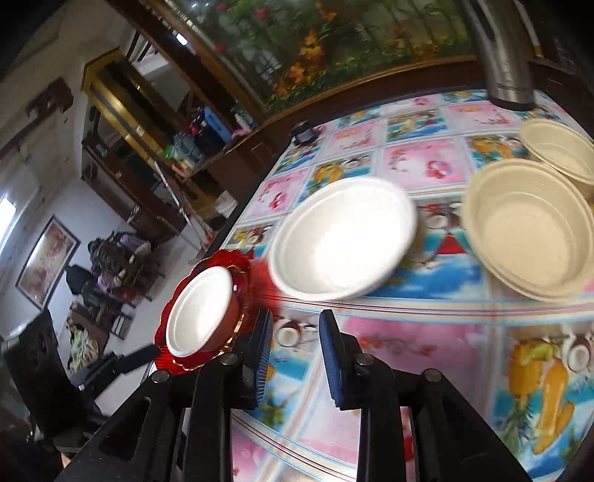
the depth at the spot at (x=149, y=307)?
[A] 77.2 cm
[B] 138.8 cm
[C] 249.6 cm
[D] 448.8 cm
[C] 249.6 cm
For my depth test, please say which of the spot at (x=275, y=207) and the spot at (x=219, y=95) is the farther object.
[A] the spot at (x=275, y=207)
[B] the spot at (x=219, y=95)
[B] the spot at (x=219, y=95)
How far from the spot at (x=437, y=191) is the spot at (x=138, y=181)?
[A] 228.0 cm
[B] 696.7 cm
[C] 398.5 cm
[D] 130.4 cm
[C] 398.5 cm
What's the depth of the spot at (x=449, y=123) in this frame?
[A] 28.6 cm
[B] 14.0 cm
[A] 28.6 cm
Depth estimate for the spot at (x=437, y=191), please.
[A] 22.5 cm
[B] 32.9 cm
[A] 22.5 cm
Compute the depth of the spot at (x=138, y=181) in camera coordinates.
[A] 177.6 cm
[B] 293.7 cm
[B] 293.7 cm
